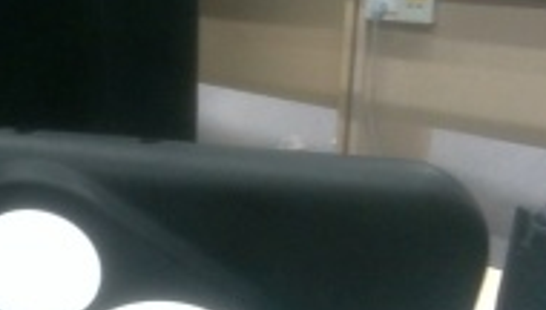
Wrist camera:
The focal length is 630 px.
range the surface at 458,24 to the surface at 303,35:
0.40 m.
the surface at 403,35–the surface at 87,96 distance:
0.80 m.
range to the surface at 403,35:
1.67 m.
